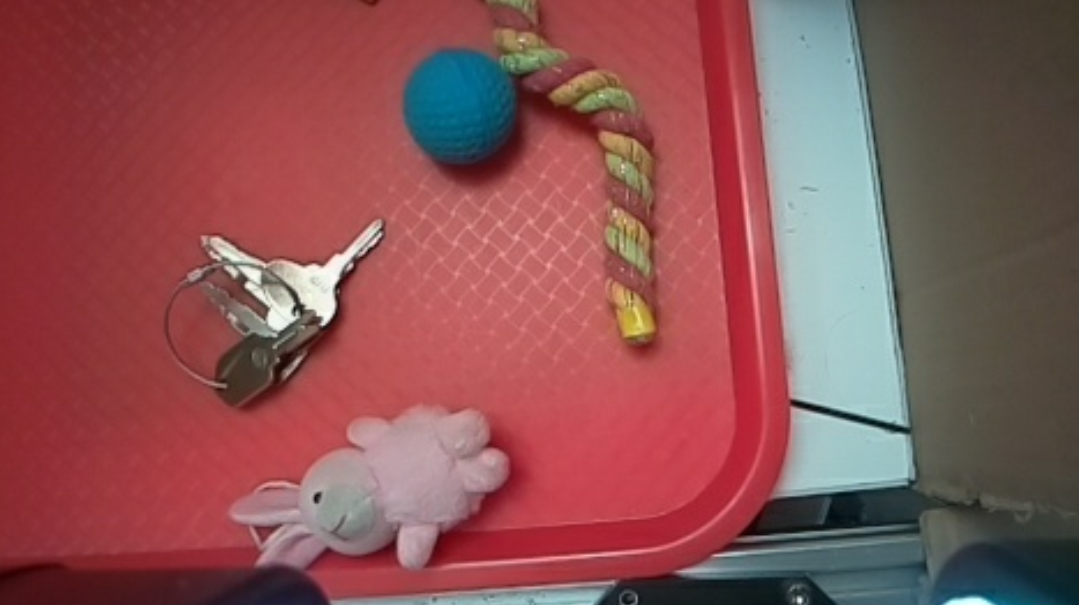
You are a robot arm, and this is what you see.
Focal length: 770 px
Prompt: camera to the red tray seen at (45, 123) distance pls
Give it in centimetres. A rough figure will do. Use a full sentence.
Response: The red tray seen at (45, 123) appears at a camera distance of 30 cm.

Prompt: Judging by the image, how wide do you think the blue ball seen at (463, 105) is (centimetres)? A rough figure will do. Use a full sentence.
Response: The real-world width of the blue ball seen at (463, 105) is close to 4 cm.

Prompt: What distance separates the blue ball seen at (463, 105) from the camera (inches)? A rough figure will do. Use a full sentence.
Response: The distance from the camera to the blue ball seen at (463, 105) is 10 in.

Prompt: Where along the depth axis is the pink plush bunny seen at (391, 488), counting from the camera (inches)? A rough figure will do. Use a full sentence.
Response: The depth of the pink plush bunny seen at (391, 488) is 11 in.

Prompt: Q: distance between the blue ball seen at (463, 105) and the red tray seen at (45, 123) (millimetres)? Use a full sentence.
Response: The direct distance between the blue ball seen at (463, 105) and the red tray seen at (45, 123) works out to 191 mm.

